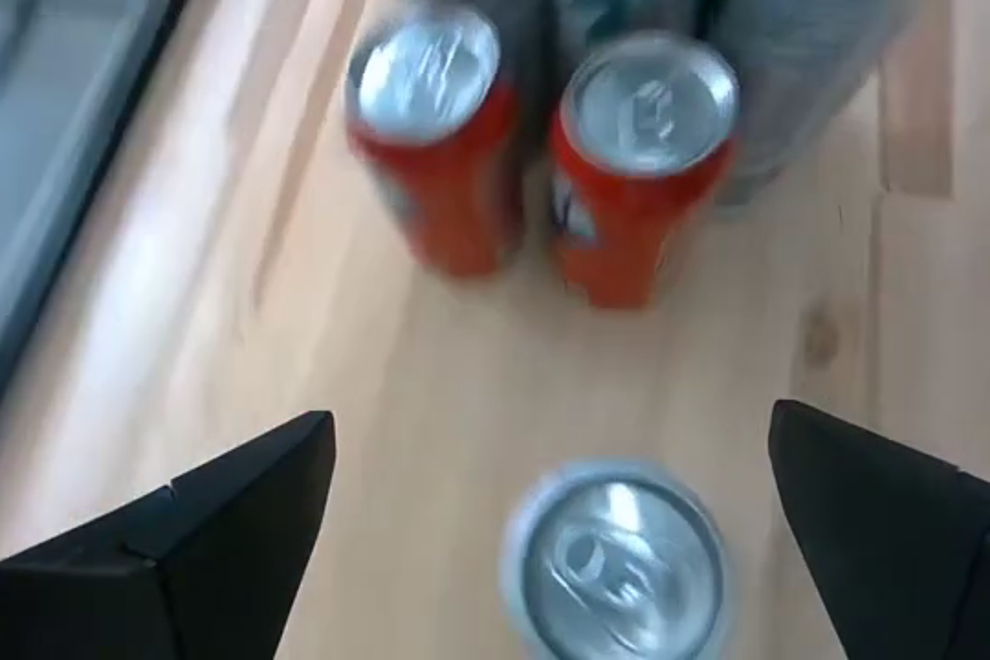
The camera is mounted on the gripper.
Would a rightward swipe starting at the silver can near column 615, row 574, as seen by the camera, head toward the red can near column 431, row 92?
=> no
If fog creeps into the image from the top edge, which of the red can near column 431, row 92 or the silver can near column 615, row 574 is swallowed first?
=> the red can
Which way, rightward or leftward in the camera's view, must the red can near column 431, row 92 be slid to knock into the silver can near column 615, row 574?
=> rightward
